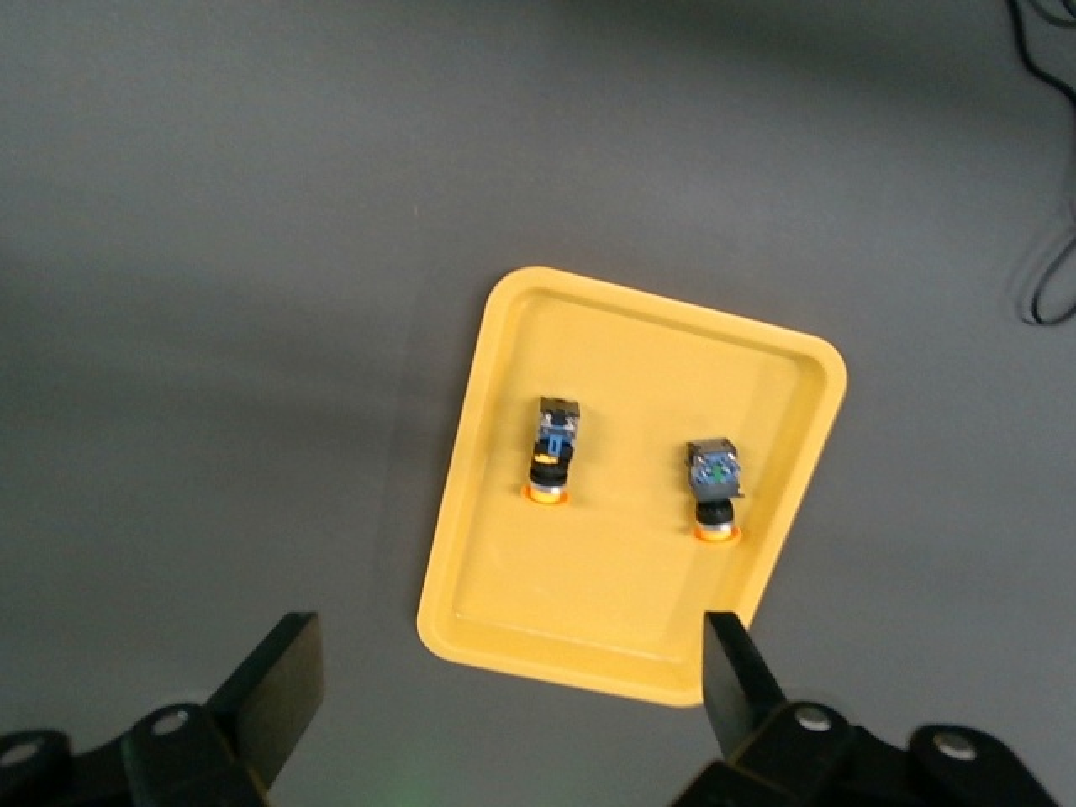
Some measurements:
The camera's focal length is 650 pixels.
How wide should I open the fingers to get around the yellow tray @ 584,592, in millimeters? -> Around 263mm.
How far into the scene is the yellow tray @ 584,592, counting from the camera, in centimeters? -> Around 55.1cm.
